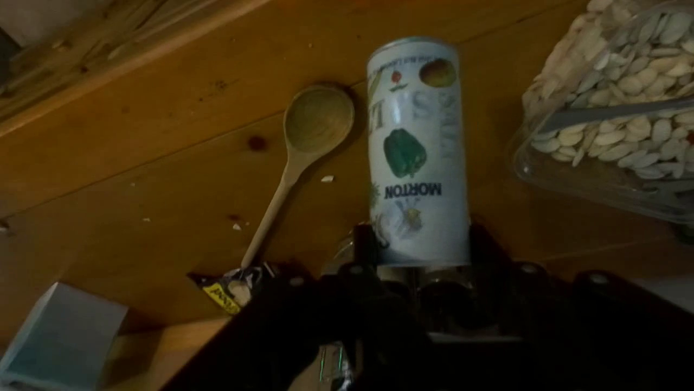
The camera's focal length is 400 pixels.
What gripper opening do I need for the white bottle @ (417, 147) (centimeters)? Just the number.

3.7

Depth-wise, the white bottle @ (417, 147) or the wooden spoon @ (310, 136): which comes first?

white bottle

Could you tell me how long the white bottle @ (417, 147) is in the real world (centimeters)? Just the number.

8.7

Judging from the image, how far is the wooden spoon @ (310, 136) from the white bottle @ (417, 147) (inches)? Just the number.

7.9

